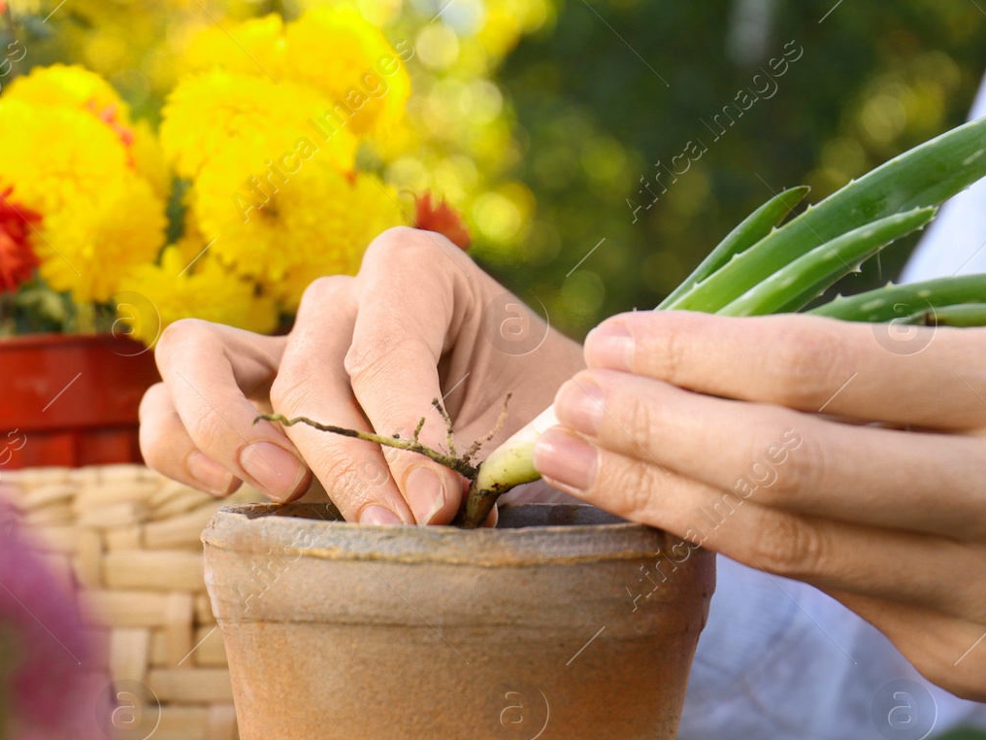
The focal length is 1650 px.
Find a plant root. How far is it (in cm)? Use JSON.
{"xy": [414, 446], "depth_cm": 41.8}
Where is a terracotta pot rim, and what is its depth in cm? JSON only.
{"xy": [441, 541], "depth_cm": 38.4}
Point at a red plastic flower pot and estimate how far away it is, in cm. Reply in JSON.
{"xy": [29, 399], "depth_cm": 58.4}
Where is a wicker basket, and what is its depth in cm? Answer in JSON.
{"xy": [158, 720], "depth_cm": 56.6}
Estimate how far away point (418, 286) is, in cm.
47.5
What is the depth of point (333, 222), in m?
0.583
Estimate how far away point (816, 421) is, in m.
0.369
